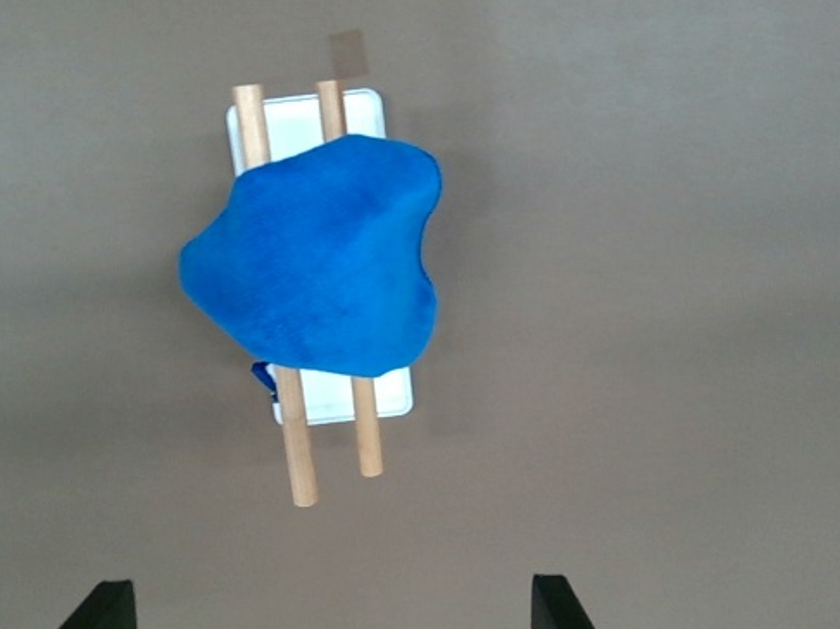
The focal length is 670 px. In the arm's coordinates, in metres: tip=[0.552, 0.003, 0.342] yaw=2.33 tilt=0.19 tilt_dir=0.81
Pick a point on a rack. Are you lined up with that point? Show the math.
Rack: pixel (300, 464)
Spot straight below the gripper: (356, 338)
Gap right in the image ≈ -0.035 m
Gap up in the image ≈ -0.073 m
Image right, in the arm's axes = (cos(yaw), sin(yaw)) = (cos(2.33), sin(2.33)) = (-0.688, 0.725)
Image up, in the arm's axes = (-sin(yaw), cos(yaw)) = (-0.725, -0.688)
Move = gap right × image right + gap up × image up = -0.035 × (-0.688, 0.725) + (-0.073) × (-0.725, -0.688) = (0.077, 0.025) m
New position = tip + move = (0.552, 0.003) + (0.077, 0.025) = (0.629, 0.028) m
Distance to move = √(0.077² + 0.025²) = 0.081 m
Lined up (within 0.02 m)? 0.081 ≥ 0.02, so no
